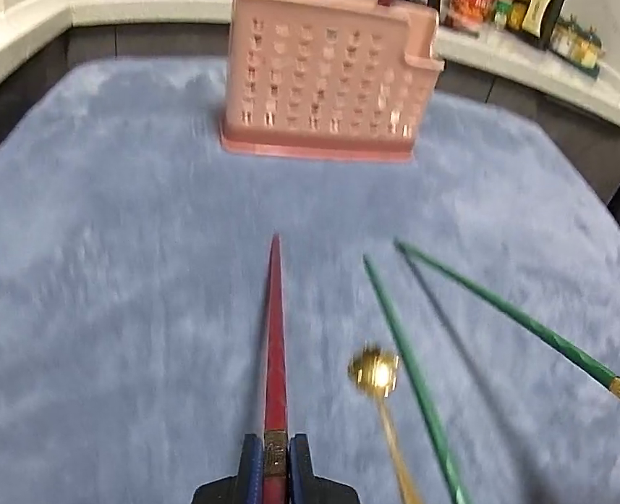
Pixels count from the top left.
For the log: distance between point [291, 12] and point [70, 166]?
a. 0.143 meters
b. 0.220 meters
b. 0.220 meters
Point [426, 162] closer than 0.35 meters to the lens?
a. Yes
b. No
b. No
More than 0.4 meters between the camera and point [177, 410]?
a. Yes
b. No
b. No
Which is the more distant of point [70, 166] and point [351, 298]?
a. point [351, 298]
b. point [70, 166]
b. point [70, 166]
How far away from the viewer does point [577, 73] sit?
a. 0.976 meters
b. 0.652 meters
a. 0.976 meters
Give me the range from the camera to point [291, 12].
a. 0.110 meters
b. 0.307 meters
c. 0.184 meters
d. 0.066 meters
b. 0.307 meters
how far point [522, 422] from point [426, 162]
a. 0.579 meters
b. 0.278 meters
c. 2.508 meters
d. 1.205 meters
b. 0.278 meters
